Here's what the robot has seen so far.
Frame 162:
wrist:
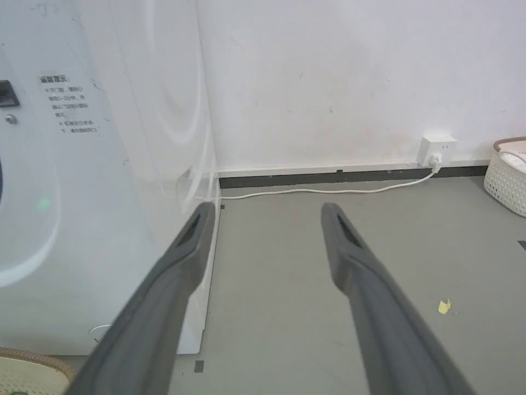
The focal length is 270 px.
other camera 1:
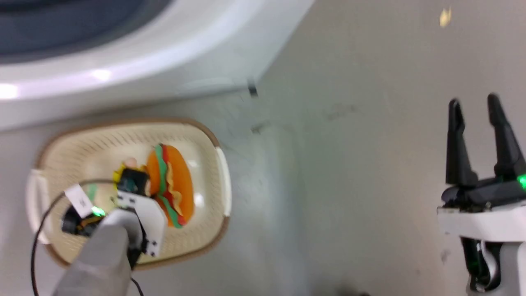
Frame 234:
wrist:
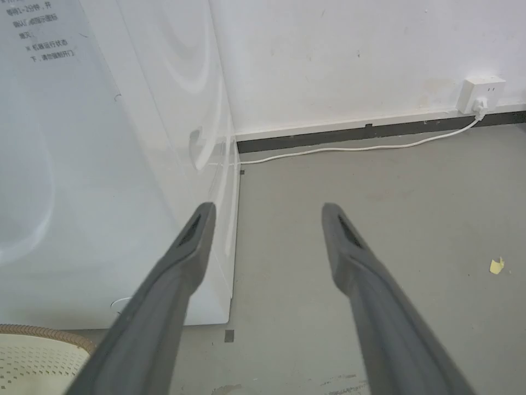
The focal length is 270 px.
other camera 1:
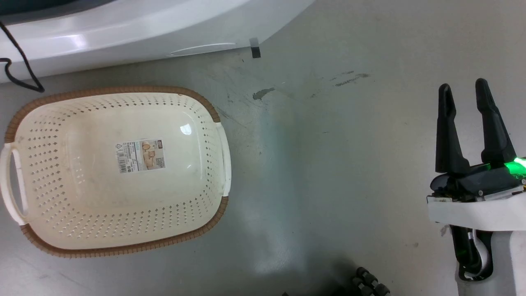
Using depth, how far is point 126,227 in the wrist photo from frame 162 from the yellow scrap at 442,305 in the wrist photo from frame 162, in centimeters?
Close to 62.5 centimeters.

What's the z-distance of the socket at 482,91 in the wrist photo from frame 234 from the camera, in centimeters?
The depth is 70.4 centimeters.

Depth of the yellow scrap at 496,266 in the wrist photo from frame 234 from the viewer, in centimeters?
49.7 centimeters, roughly.

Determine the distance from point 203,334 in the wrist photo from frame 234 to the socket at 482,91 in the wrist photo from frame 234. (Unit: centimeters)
Around 90.0 centimeters.

